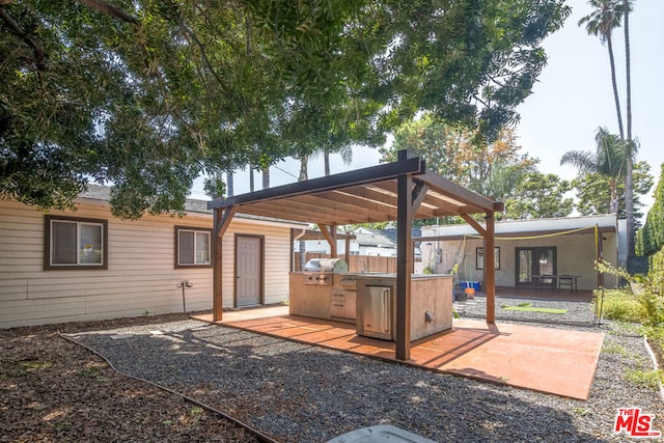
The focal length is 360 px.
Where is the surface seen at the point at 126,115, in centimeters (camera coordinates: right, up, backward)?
(-339, 174, -594)

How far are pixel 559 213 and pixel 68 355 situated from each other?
99.2 ft

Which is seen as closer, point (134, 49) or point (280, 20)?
point (280, 20)

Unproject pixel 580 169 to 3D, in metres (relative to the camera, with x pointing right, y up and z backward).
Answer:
(14.71, 3.07, -21.34)

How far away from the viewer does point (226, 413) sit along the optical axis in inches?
128

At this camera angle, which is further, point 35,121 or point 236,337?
point 236,337

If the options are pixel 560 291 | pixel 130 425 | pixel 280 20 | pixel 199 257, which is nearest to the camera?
pixel 280 20

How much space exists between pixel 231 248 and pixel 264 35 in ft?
23.3

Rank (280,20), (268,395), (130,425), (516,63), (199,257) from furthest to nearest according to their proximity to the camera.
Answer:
(199,257), (516,63), (268,395), (130,425), (280,20)

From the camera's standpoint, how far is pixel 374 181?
17.0 ft

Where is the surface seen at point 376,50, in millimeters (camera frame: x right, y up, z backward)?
(619, 2404, -5062)

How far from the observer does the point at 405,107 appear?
704 centimetres

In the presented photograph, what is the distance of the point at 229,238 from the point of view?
10.1 m

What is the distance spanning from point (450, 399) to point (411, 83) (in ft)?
15.7

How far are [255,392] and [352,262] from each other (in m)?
12.7

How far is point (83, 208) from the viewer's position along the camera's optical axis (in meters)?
7.63

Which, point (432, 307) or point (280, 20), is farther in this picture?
point (432, 307)

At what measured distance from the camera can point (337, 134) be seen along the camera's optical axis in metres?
8.88

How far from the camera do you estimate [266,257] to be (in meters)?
11.0

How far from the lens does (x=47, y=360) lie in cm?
490

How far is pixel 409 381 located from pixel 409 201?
2.27 meters

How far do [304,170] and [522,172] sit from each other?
17.7m

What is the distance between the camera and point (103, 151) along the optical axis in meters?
6.12
